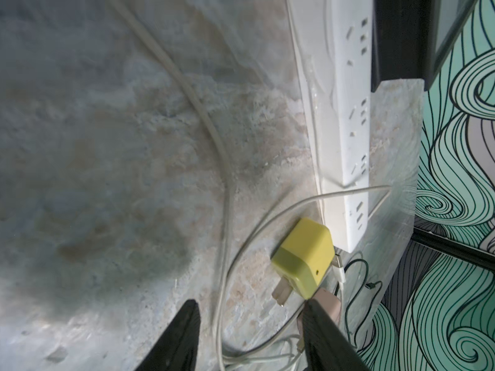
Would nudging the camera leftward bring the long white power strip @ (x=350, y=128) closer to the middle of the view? No.
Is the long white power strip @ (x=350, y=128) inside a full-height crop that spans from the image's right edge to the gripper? Yes.
